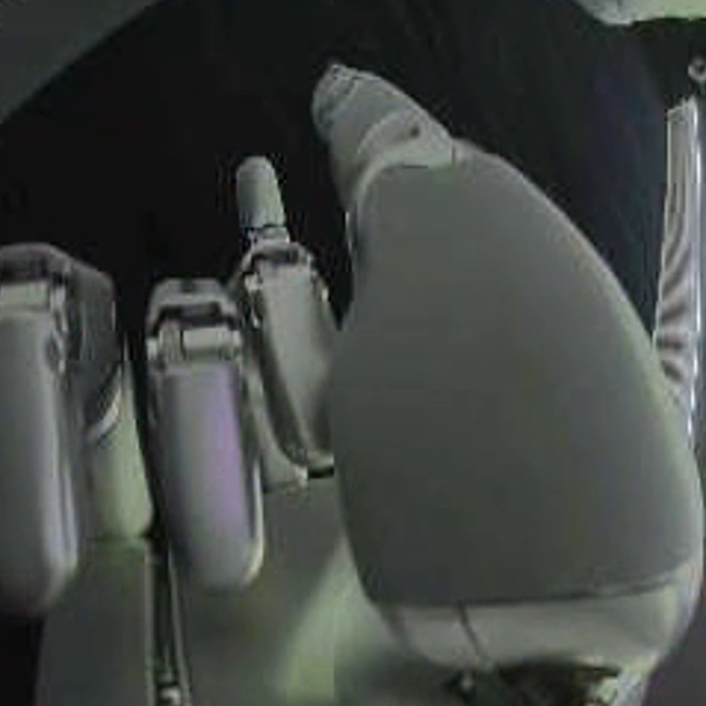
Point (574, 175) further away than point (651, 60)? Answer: No.
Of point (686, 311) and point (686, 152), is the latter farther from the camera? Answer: Yes.
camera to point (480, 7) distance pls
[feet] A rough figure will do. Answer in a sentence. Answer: It's roughly 3 ft from the lens.
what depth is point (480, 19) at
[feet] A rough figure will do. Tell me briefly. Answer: Close to 3 ft.
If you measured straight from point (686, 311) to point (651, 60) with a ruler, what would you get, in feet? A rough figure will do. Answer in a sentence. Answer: They're about 5 ft apart.
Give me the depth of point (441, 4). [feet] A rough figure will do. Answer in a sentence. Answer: I'd estimate 3 ft.
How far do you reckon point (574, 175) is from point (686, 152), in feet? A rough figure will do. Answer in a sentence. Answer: I'd say 5 ft.
